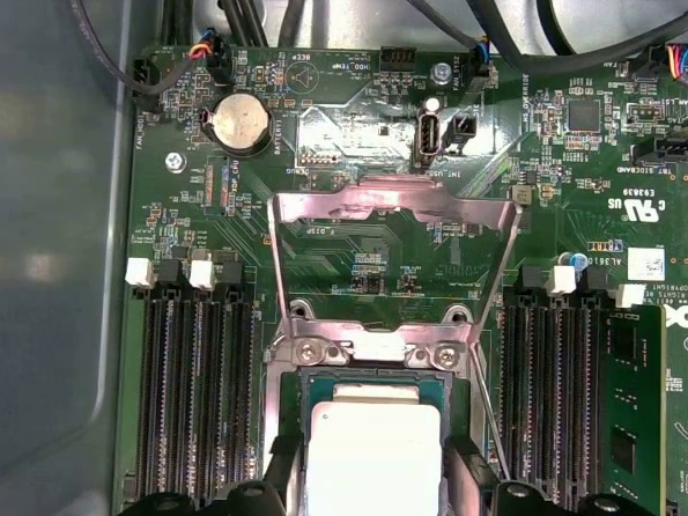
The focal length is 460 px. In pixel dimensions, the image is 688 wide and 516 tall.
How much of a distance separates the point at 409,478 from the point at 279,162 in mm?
116

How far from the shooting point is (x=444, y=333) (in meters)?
0.157

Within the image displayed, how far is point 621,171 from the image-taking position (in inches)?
6.38

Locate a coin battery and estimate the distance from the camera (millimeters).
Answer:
[241, 120], 160 millimeters

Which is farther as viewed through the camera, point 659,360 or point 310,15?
point 310,15

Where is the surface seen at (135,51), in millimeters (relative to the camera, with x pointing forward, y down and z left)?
(165, -74, 75)

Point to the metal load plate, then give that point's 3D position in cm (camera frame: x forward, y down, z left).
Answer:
(391, 222), at (16.3, -1.2, -1.7)

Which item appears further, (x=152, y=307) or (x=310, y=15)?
(x=310, y=15)

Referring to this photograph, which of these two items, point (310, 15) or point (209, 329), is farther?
point (310, 15)

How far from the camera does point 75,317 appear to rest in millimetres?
139

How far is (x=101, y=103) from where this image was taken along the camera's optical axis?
0.149 metres

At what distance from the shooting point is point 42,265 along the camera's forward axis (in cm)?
12.4

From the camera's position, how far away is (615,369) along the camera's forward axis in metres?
0.146

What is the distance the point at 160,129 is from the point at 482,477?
0.153 meters

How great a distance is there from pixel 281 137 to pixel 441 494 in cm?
13.5

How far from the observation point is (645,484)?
0.424ft

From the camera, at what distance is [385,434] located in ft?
0.490

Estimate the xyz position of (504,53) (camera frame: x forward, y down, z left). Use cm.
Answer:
(14.3, -6.4, -5.0)

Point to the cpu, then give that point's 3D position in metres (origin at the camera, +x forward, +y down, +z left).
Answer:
(376, 466), at (0.148, 0.068, -0.011)

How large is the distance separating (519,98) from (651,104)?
4.8cm
